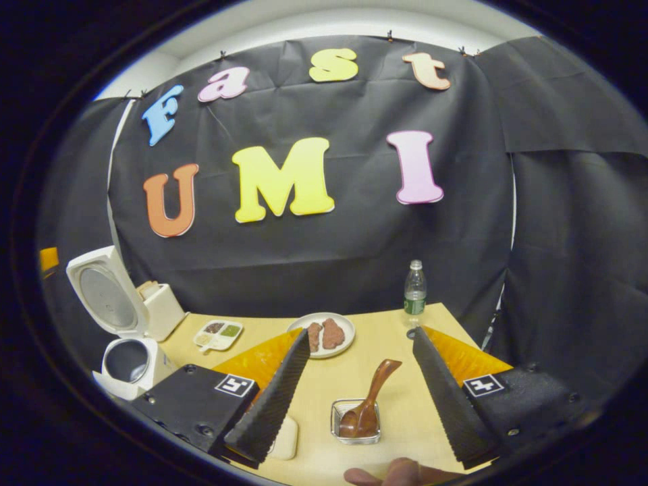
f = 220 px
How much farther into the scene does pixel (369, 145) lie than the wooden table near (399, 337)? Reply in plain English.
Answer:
About 0.202 m.
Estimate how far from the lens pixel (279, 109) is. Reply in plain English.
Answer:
About 0.696 m from the camera.
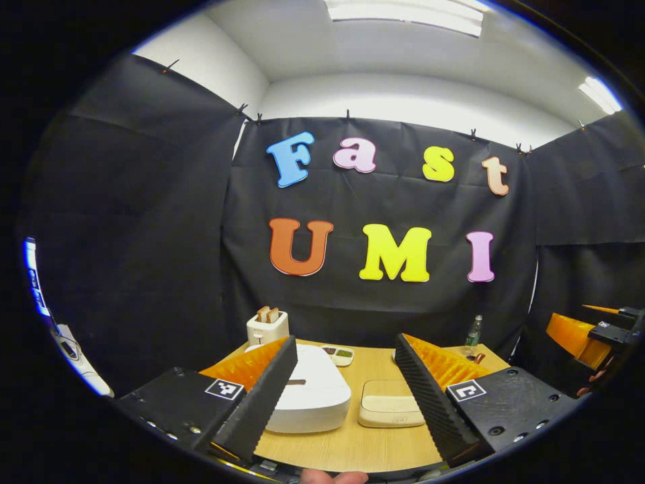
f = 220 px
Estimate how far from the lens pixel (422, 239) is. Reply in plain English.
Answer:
About 0.953 m from the camera.
